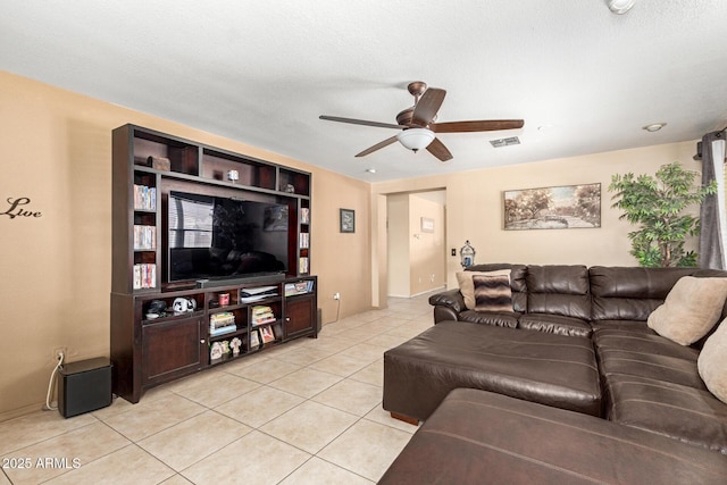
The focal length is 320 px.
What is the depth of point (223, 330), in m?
3.06
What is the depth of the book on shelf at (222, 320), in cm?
310.4
